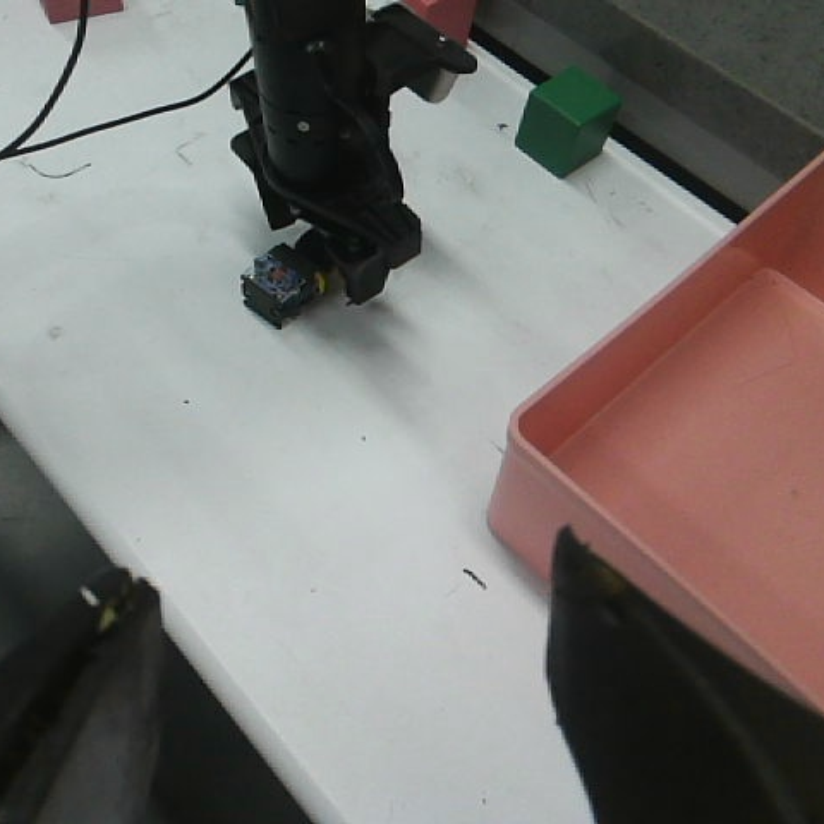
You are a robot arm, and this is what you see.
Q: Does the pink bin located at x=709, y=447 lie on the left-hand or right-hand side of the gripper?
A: I'm going with right.
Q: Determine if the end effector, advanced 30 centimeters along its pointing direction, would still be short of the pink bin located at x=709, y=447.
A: yes
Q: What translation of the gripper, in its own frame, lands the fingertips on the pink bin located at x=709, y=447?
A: Move 21.4 centimeters right, 13.3 centimeters down and 35.8 centimeters forward.
